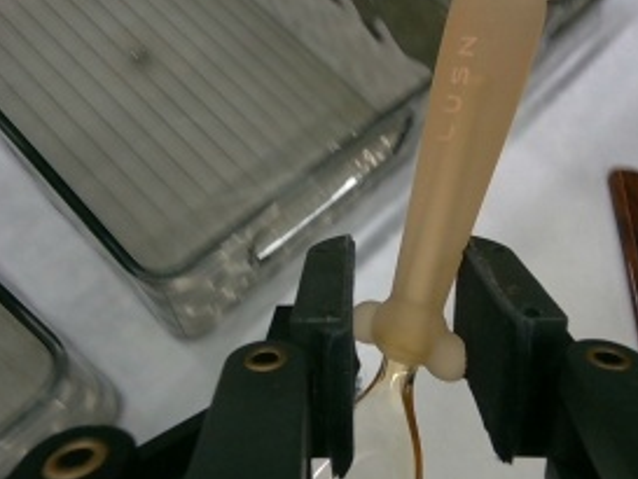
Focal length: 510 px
Input: What's the distance to the spoon at (461, 139) from the camera position?
Output: The spoon at (461, 139) sits about 3.4 inches away.
Input: What's the distance to pixel (202, 169) from the camera position?
Output: Pixel (202, 169) sits about 9.4 inches away.
Input: What's the distance to pixel (33, 258) from the camera position?
Output: Pixel (33, 258) sits about 8.5 inches away.
Input: What's the distance to pixel (141, 183) from the camera position?
Output: Pixel (141, 183) sits about 9.2 inches away.
Input: What's the distance to pixel (337, 386) from the camera position?
Output: Pixel (337, 386) sits about 2.9 inches away.
Input: What's the distance to pixel (232, 120) from the camera position?
Output: Pixel (232, 120) sits about 10.0 inches away.
Input: Which one is closer up, pixel (629, 24) or pixel (209, 185)?
Output: That's pixel (209, 185).
Input: how far is the spoon at (461, 139) from pixel (33, 258) in real life
Output: The distance is about 7.6 inches.
